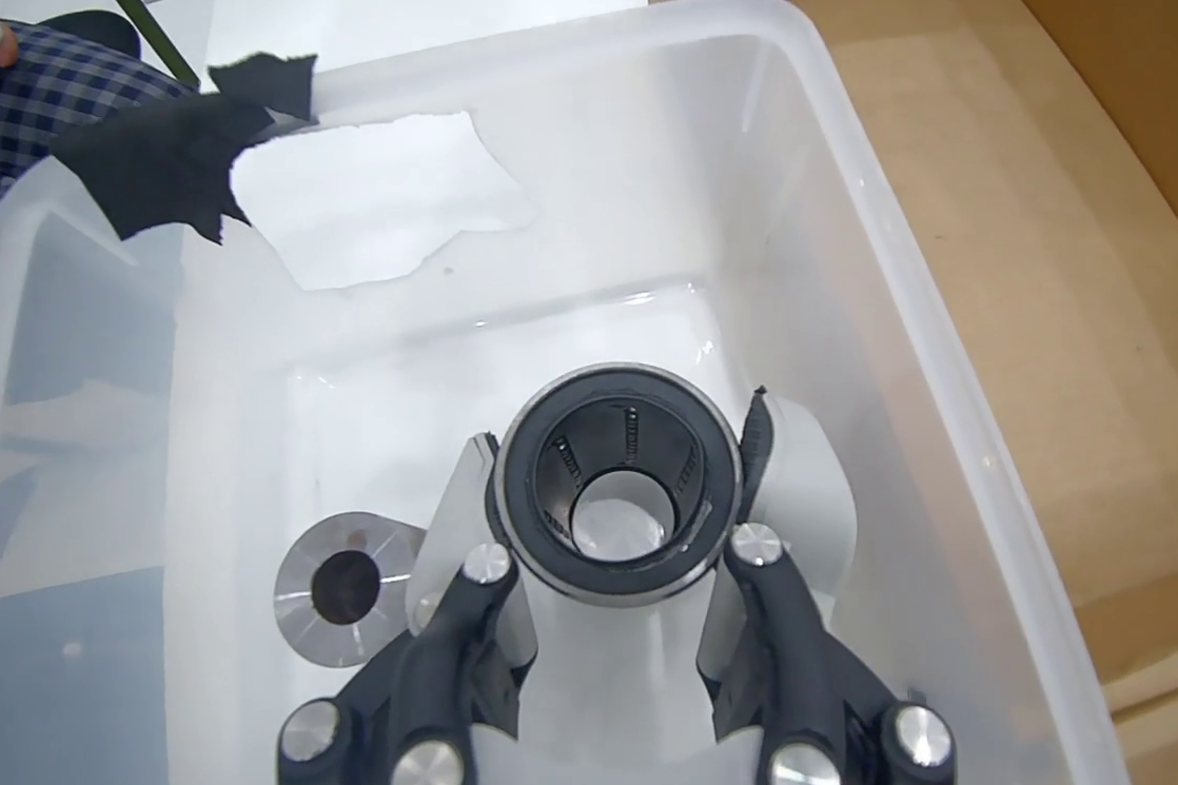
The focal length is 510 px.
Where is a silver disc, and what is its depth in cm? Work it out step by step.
Pixel: (347, 591)
Edge pixels: (328, 666), (359, 512)
Size in pixels = √((359 − 328)² + (666 − 512)²) = 157 px
Physical size ≈ 3.8 cm
Distance from the camera = focal length × physical size ÷ size in pixels = 510 × 3.8 ÷ 157 = 12.3 cm
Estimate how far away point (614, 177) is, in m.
0.149
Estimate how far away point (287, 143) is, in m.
0.117
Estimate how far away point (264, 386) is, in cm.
19.6
